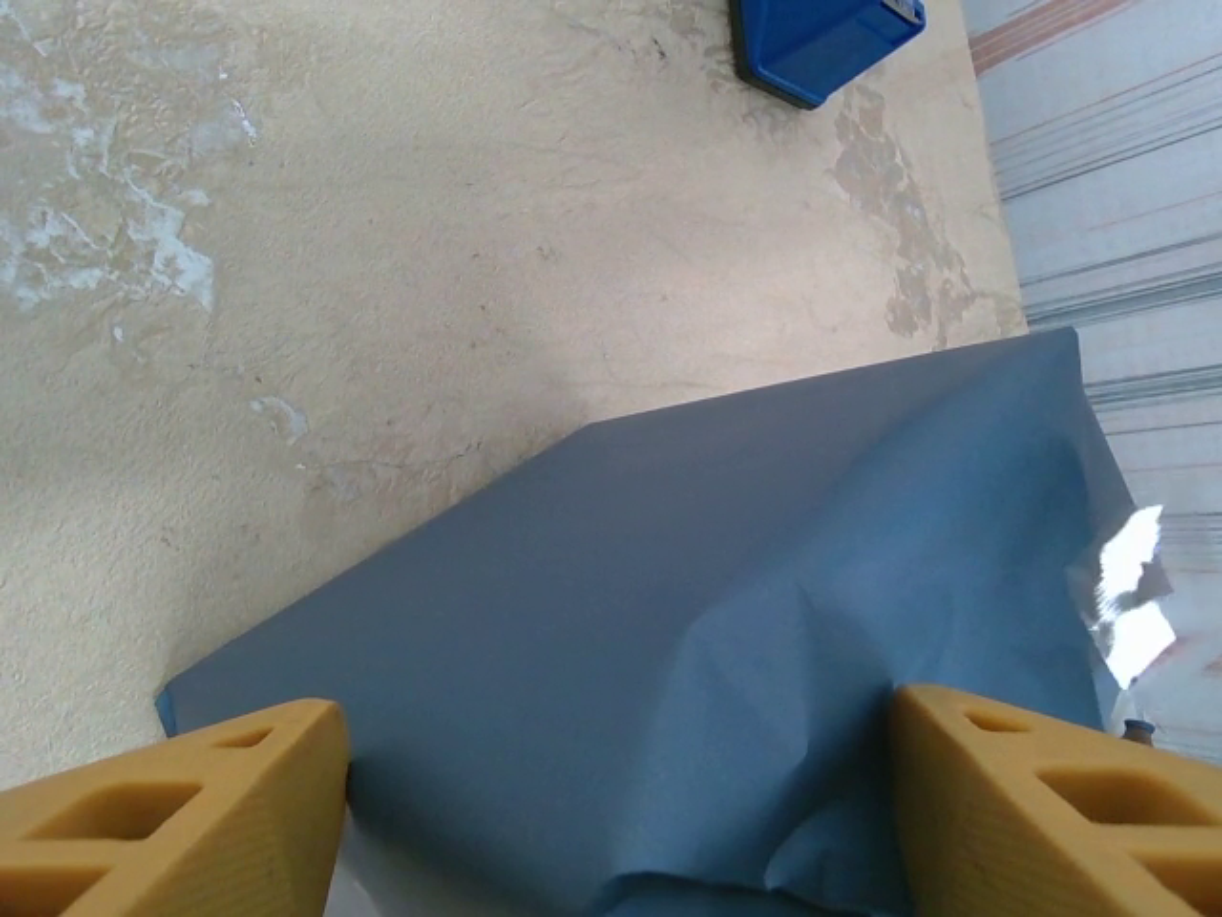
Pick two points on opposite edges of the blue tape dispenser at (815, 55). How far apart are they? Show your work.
True size ~ 7.1 cm
Edges: (734, 55), (890, 55)
Apparent size = 890 - 734 = 156 px
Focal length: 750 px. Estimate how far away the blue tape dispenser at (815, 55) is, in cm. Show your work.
Distance = focal length * true size / apparent size = 750 * 7.1 / 156 = 34.1 cm
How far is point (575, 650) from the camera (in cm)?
9.5
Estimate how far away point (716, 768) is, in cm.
7.5
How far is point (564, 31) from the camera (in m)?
0.272
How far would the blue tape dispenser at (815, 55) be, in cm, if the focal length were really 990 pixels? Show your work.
Distance = focal length * true size / apparent size = 990 * 7.1 / 156 = 45.1 cm
